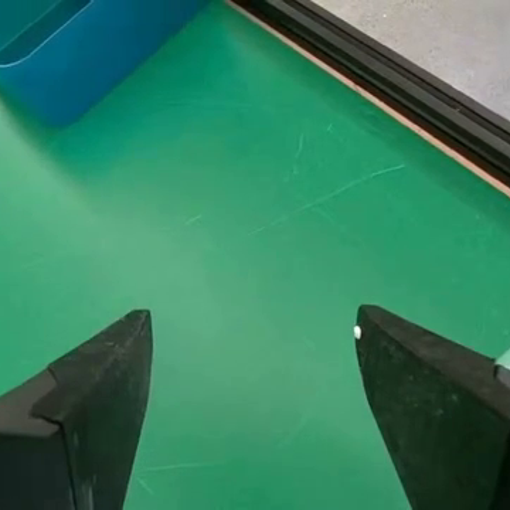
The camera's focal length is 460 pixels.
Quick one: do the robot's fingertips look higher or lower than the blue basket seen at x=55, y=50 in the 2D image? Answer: lower
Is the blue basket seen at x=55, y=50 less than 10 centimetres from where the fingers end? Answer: no
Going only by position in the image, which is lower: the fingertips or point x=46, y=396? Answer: point x=46, y=396
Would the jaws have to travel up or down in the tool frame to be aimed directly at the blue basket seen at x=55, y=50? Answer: up
